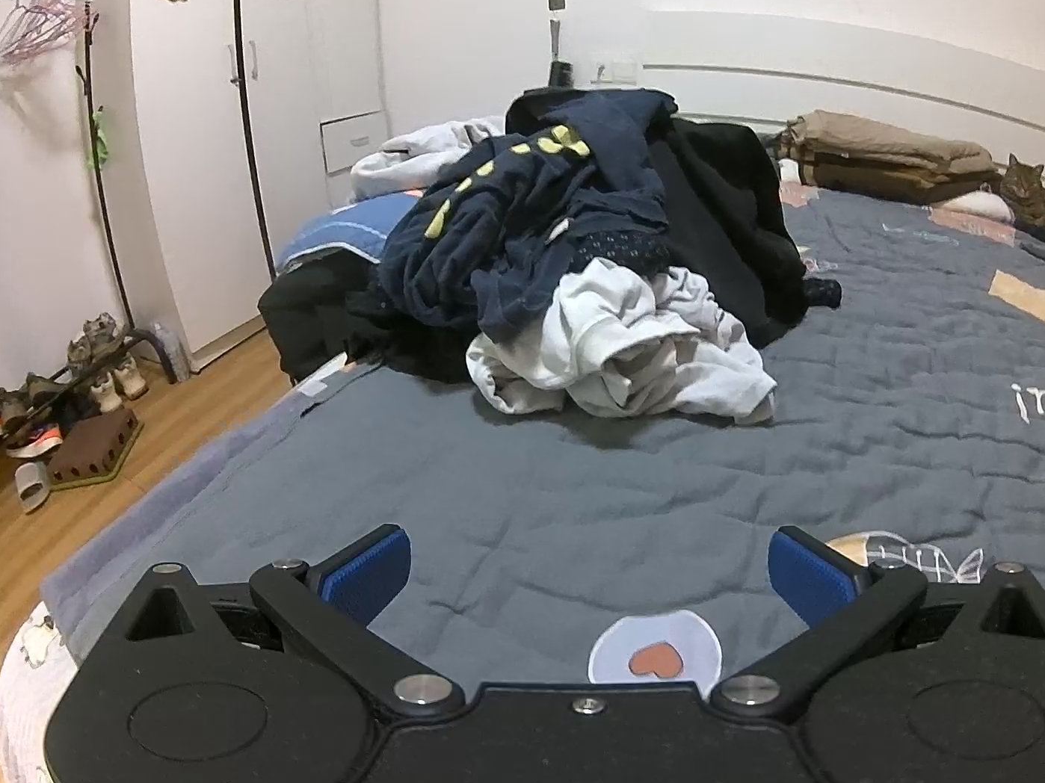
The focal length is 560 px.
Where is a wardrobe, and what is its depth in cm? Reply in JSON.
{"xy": [238, 81], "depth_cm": 129.6}
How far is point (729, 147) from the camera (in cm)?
57.9
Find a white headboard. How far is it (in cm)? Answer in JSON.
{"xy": [758, 70], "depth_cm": 152.4}
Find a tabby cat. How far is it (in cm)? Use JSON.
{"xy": [1023, 192], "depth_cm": 112.9}
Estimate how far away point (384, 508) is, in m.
0.383
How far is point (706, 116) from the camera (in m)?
1.681
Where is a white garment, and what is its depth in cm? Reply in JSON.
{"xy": [625, 344], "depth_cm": 43.2}
